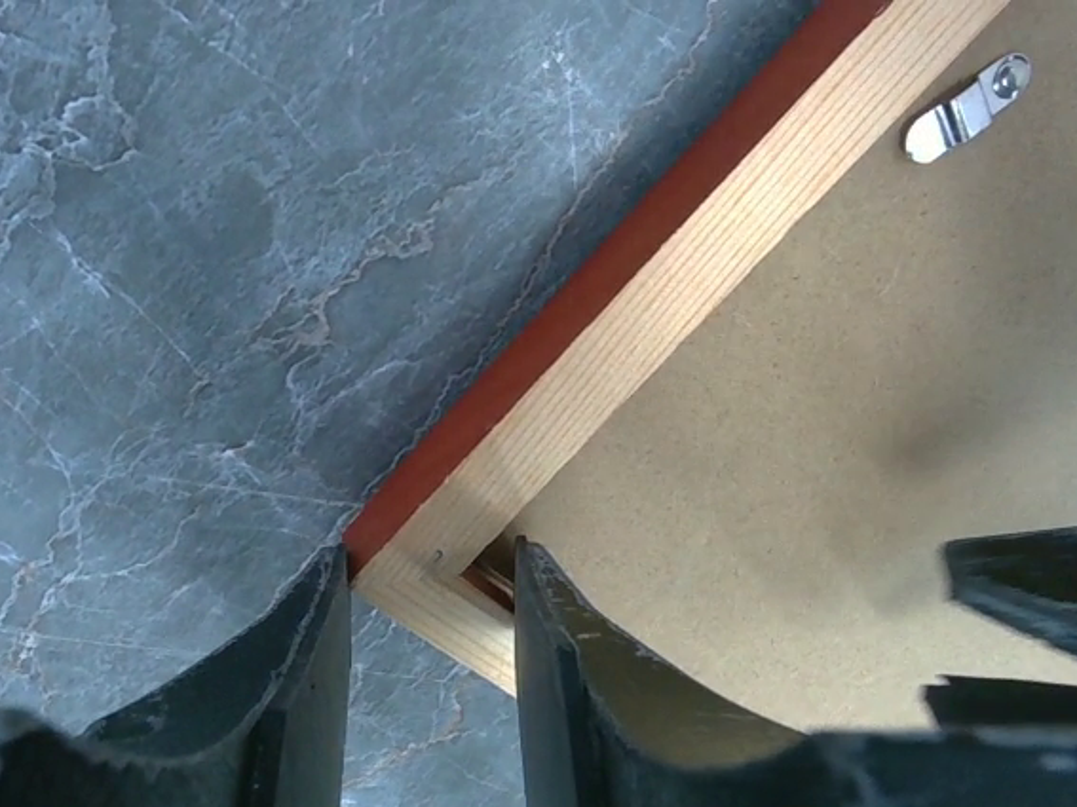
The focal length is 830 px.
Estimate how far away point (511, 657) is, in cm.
9.3
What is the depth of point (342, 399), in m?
0.15
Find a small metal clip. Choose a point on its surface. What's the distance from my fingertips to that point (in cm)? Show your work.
Where the fingertips would meet: at (435, 561), depth ≈ 14.9 cm
Small metal clip: at (950, 124), depth ≈ 13.7 cm
Forward = object depth - fingertip depth = 13.7 - 14.9 = -1.2 cm
Right of the fingertips ≈ 8.7 cm
Down from the fingertips ≈ -7.5 cm
Total distance = √(forward² + right² + down²) = √((-1.2)² + 8.7² + (-7.5)²) = 11.5 cm
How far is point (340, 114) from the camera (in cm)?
12.9
